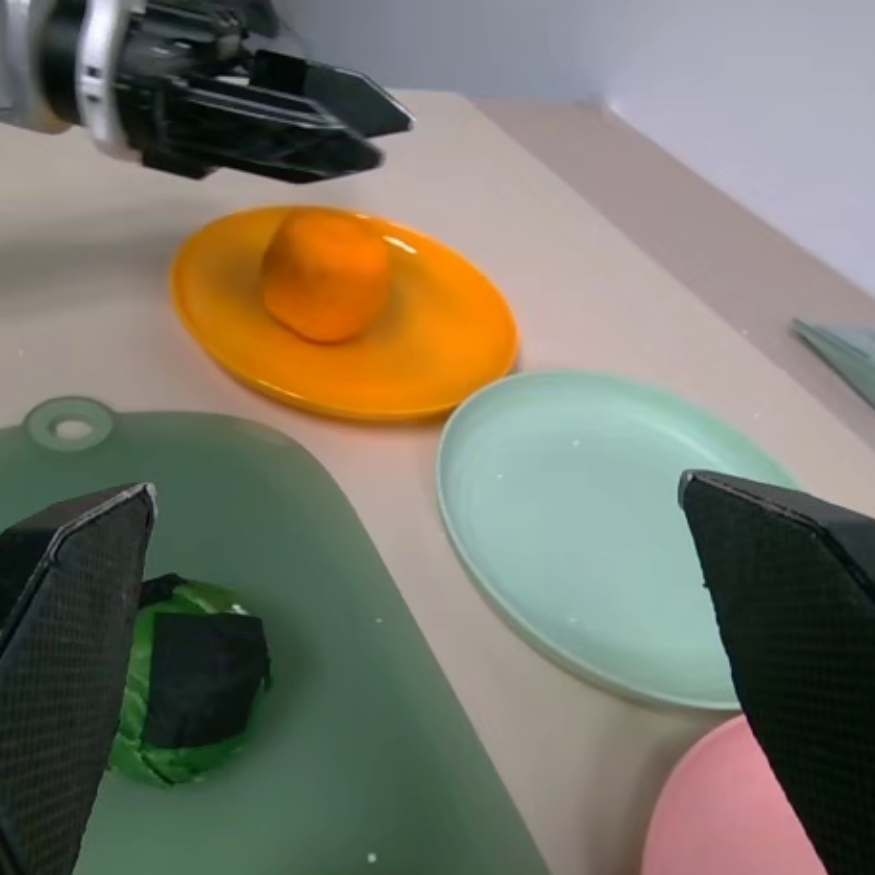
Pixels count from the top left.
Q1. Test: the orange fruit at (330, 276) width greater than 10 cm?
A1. No.

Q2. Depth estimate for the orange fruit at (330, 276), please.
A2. Approx. 389 mm.

